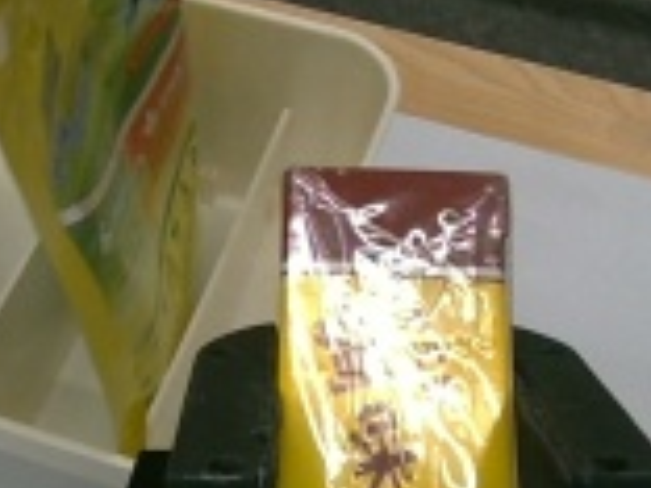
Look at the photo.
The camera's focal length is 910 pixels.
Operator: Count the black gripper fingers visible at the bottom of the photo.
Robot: two fingers
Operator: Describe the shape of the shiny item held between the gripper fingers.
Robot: rectangular block
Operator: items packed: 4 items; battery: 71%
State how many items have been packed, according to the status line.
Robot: 4 items
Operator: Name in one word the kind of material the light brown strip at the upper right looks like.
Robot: wood
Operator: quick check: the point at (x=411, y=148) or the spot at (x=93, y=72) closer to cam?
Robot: The spot at (x=93, y=72) sits closer.
